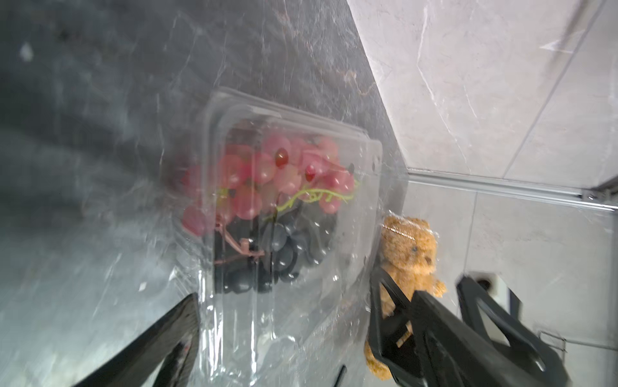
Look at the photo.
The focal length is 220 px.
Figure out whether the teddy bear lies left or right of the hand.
right
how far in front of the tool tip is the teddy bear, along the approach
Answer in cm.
29.1
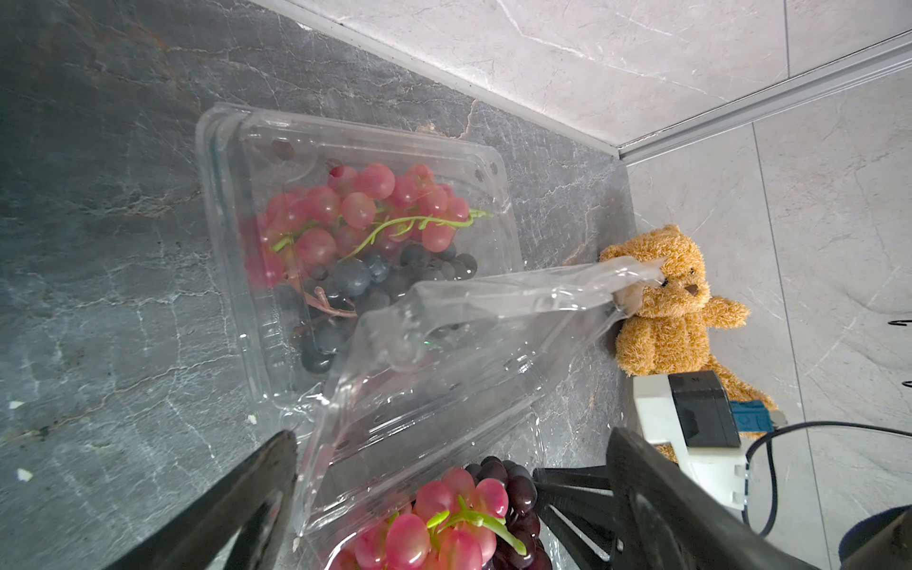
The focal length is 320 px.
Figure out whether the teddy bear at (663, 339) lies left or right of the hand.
right
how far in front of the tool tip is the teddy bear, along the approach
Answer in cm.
29.1
